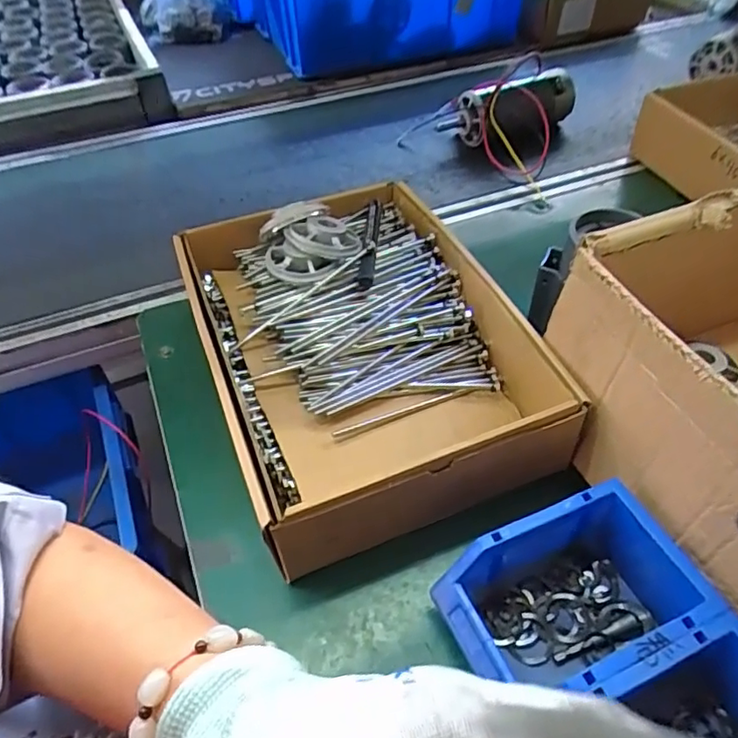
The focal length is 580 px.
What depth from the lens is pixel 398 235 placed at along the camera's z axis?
625 mm

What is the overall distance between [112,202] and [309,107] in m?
0.41

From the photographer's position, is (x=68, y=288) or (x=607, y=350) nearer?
(x=607, y=350)

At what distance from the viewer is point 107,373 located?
2.364ft

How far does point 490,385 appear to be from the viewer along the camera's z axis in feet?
1.77

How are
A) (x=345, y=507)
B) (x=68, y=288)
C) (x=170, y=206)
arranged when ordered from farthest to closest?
(x=170, y=206) → (x=68, y=288) → (x=345, y=507)

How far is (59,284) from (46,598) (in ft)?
1.91

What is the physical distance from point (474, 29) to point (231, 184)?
2.173 ft

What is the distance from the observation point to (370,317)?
1.819ft

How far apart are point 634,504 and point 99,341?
0.58 m

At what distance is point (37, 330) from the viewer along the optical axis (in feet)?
2.12

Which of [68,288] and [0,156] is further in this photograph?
[0,156]

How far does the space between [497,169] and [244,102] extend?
49.3 centimetres

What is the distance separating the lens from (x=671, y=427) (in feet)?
1.30

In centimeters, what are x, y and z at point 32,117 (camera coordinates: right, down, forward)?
(-58.0, -43.4, 99.7)

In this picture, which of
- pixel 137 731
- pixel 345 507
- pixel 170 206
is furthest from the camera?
pixel 170 206

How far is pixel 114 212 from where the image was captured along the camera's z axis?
2.956 ft

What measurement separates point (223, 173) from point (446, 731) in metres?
0.90

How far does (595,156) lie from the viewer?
89.3 centimetres

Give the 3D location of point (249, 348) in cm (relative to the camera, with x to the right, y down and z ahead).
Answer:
(-11.5, -2.0, 55.4)

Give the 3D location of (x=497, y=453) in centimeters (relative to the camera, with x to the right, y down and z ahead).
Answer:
(9.6, 6.3, 43.0)

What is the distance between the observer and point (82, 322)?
651 millimetres
